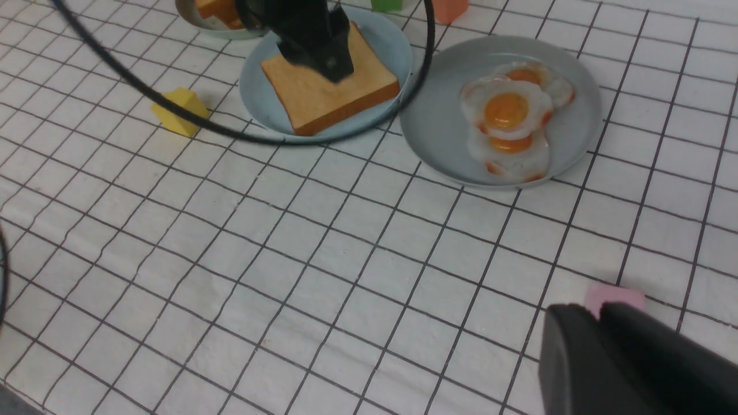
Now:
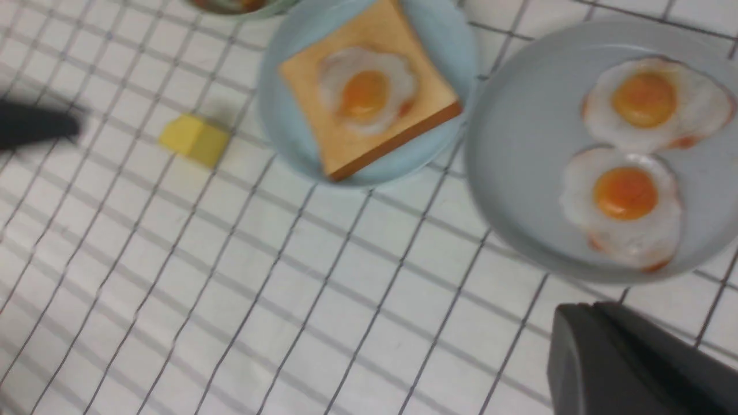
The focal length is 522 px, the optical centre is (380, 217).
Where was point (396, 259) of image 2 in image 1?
[346, 191]
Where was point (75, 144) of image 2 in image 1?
[64, 123]
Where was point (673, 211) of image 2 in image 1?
[543, 145]
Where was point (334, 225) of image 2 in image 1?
[295, 172]
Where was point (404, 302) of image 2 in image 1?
[351, 220]
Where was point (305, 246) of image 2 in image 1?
[269, 187]
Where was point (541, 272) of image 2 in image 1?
[456, 191]
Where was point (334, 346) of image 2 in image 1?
[290, 258]
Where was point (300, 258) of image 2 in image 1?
[263, 196]
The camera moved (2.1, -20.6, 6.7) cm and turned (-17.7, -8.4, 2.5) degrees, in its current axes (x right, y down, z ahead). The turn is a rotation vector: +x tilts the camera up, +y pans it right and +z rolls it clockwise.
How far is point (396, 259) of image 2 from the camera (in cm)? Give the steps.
In image 1: (346, 191)
Lens distortion: small
Without the rotation = (346, 191) rotated by (17.7, 8.4, -2.5) degrees = (419, 21)
Disparity in y = 21 - 259 = -238 px
Pixels from centre = 21 - 217 = -196 px
Depth = (focal length · move down - pixels from centre · move ahead) / disparity = (522 · (-20.6) - (-196) · 6.7) / (-238) = (-10753.2 - (-1313.2)) / (-238) = -9440 / (-238) = 39.7 cm
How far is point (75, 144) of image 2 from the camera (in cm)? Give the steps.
In image 1: (64, 123)
Lens distortion: small
Without the rotation = (64, 123) rotated by (17.7, 8.4, -2.5) degrees = (128, -31)
Disparity in y = -31 - 144 = -175 px
Pixels from centre = -31 - 217 = -248 px
Depth = (focal length · move down - pixels from centre · move ahead) / disparity = (522 · (-20.6) - (-248) · 6.7) / (-175) = (-10753.2 - (-1661.6)) / (-175) = -9091.6 / (-175) = 52.0 cm
